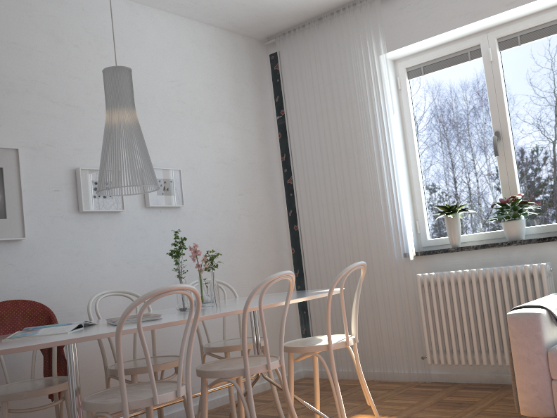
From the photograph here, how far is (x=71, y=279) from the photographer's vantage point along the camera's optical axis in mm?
3728

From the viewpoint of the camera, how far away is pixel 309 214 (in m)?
5.08

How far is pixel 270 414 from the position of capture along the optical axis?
4.02m

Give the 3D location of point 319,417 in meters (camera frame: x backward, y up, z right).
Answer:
(-3.59, -1.20, 0.24)

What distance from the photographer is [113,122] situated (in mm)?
2886

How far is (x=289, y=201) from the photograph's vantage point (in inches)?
211

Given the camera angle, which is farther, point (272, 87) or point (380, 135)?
point (272, 87)

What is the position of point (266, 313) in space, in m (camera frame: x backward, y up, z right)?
(-4.99, -0.84, -0.10)

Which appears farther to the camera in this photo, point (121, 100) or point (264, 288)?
point (121, 100)

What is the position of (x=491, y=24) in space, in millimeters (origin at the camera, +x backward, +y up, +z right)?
(-4366, 1285, 1491)

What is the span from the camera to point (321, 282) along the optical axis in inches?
197

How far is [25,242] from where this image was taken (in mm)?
3545

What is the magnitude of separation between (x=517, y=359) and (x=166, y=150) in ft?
8.82

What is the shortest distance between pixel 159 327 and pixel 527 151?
2987 mm

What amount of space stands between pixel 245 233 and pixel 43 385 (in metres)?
2.28

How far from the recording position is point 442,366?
4.43 metres

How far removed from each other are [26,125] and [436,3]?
9.48 ft

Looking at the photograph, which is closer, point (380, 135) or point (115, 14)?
point (115, 14)

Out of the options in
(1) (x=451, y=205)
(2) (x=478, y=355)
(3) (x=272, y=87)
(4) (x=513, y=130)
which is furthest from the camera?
(3) (x=272, y=87)

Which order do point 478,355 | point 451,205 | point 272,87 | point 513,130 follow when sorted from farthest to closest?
1. point 272,87
2. point 451,205
3. point 513,130
4. point 478,355

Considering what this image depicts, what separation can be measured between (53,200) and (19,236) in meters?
0.33

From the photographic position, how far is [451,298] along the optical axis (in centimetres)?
419

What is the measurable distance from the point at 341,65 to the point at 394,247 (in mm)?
1474
